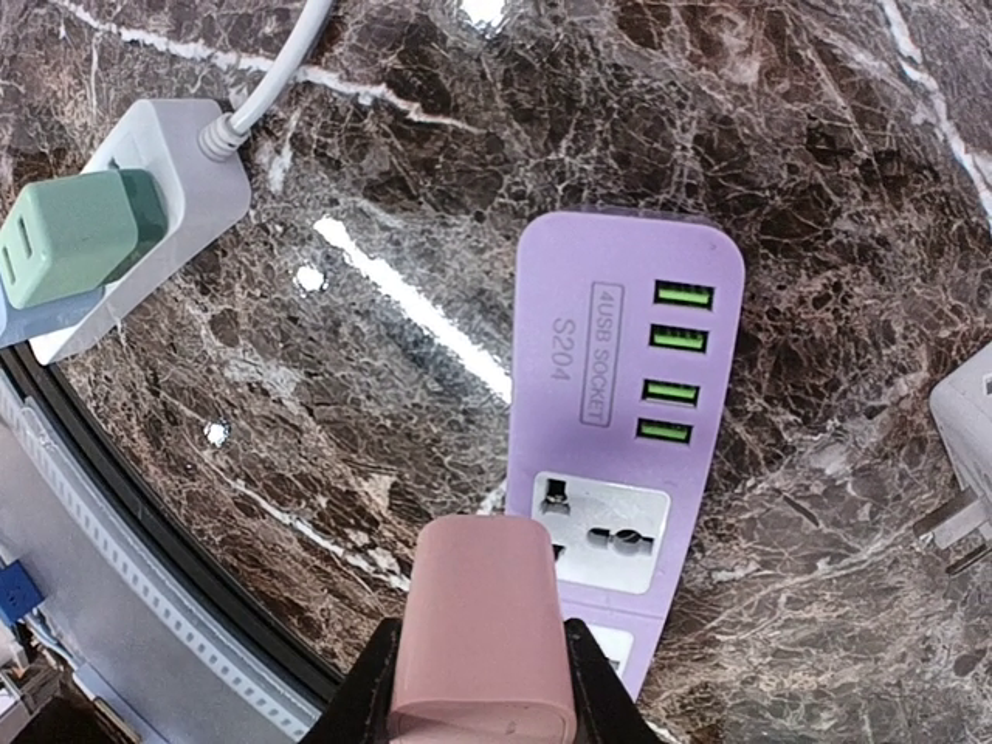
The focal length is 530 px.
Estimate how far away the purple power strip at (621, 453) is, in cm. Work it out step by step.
Real size ≈ 4.8 cm
Edge pixels: (509, 438), (710, 465)
Apparent size = √((710 - 509)² + (465 - 438)²) = 203 px
Depth = focal length · real size / apparent size = 530 · 4.8 / 203 = 12.5 cm
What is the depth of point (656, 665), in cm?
17.6
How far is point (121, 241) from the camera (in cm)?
12.6
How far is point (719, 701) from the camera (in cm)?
17.3
